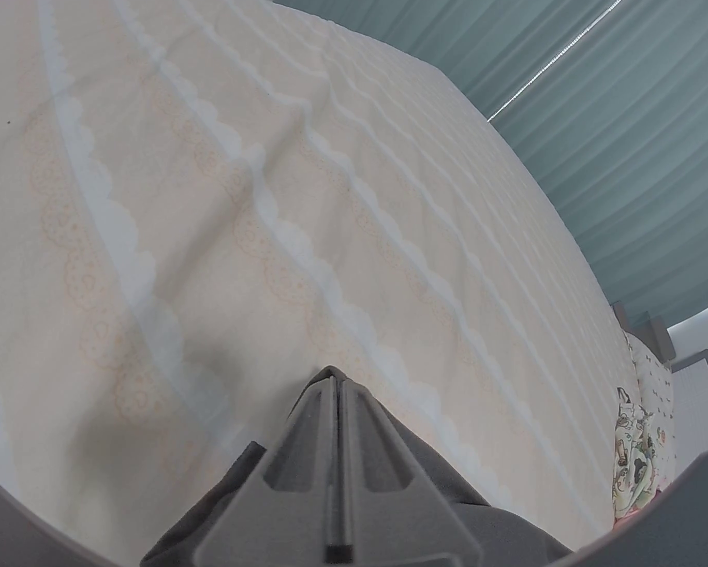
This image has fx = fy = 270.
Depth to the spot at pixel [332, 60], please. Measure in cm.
28.2 cm
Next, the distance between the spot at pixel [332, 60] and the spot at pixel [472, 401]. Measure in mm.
405 mm
